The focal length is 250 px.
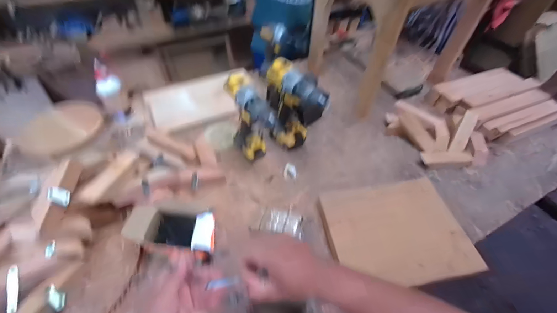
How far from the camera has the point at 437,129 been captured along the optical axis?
87.1cm

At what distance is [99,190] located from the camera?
569mm

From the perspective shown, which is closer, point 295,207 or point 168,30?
point 295,207

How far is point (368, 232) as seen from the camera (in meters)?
0.626

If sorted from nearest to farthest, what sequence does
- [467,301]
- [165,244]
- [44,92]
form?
[165,244], [467,301], [44,92]

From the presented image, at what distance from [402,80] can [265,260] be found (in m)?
1.152

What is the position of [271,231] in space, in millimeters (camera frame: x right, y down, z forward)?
(-17, 181, 605)

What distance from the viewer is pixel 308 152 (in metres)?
0.823

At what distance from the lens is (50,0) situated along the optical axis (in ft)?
4.246

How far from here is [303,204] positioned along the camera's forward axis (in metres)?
0.694

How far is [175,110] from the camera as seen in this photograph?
0.901 metres

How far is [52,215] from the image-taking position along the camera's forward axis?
54.6 cm

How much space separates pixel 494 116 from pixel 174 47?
1.919 m

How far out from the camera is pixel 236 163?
2.604 ft

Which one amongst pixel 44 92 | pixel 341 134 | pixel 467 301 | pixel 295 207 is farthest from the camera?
pixel 44 92

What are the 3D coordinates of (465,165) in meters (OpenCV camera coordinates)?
(0.590, 0.029, 0.791)

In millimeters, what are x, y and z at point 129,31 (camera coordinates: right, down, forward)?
(-932, -785, 1573)

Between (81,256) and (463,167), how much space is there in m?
1.069

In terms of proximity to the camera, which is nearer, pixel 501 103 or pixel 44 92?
pixel 501 103

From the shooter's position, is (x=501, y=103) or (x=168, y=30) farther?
(x=168, y=30)

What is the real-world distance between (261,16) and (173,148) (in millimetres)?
871

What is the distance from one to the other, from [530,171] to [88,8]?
213.4 centimetres

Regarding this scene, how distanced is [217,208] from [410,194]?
52.8 cm
